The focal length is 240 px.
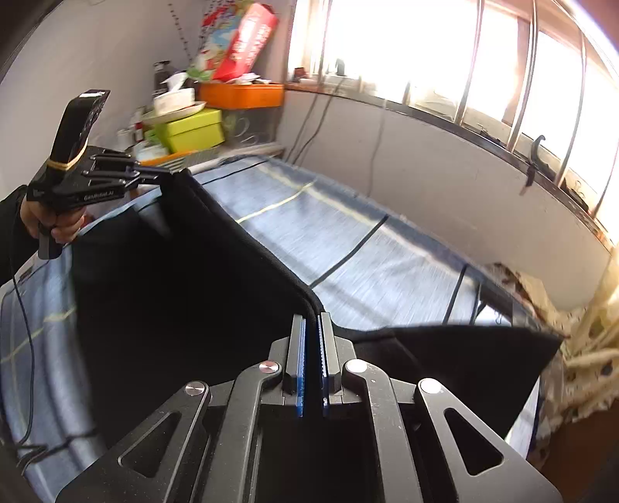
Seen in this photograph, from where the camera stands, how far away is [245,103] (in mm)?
558

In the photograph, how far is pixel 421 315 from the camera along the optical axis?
0.881 ft

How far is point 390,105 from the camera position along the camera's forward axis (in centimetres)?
47.5

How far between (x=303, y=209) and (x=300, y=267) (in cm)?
14.4

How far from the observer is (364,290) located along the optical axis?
0.949 feet

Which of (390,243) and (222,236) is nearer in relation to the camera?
(222,236)

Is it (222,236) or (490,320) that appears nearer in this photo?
(222,236)

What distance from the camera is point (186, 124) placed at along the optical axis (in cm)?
47.6

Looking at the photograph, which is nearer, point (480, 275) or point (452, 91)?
point (480, 275)

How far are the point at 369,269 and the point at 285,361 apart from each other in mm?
254

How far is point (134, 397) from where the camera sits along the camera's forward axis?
0.145m

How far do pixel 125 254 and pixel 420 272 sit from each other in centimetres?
43.2

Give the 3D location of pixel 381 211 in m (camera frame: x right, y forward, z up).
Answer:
(0.127, 0.394, 0.083)

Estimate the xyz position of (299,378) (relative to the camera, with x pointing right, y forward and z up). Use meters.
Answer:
(-0.003, 0.071, -0.039)

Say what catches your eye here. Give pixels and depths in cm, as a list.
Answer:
- lime-green box (194, 129): 50.4 cm

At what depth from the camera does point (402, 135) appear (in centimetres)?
49.4

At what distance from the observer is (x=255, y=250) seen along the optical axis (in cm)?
15.6

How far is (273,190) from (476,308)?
408 millimetres
